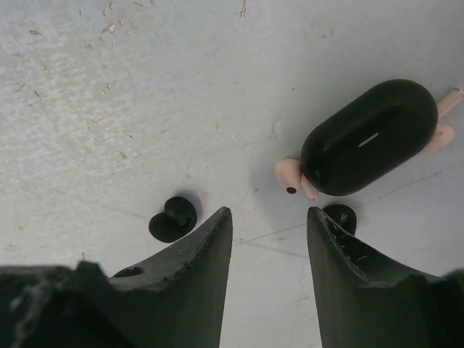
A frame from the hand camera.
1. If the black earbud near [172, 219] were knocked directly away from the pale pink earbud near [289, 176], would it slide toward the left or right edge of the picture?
left
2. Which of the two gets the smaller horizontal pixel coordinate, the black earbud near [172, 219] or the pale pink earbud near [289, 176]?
the black earbud
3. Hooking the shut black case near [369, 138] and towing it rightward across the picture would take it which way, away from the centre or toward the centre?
away from the centre
